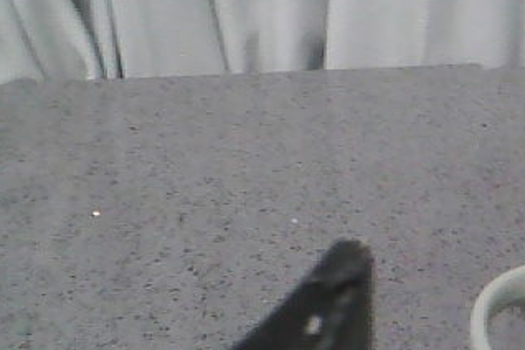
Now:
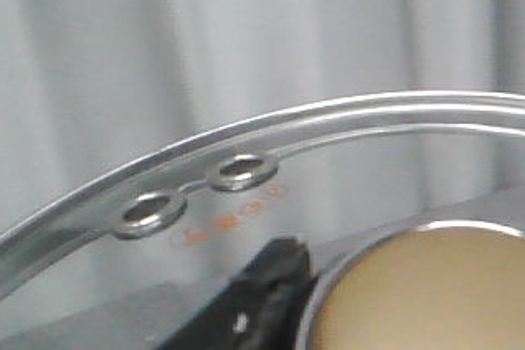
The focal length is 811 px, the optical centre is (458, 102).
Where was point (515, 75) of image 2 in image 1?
out of view
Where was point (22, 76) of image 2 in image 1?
out of view
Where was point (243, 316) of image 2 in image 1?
on the gripper
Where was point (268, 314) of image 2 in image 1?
on the gripper
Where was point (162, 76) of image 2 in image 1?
out of view
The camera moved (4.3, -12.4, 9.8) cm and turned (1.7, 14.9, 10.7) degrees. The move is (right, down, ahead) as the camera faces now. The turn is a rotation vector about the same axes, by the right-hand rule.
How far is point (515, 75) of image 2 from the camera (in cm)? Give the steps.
Match in image 1: out of view, so can't triangulate
Estimated depth ≈ 70.1 cm
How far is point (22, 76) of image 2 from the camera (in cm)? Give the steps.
Match in image 1: out of view, so can't triangulate
Estimated depth ≈ 46.0 cm
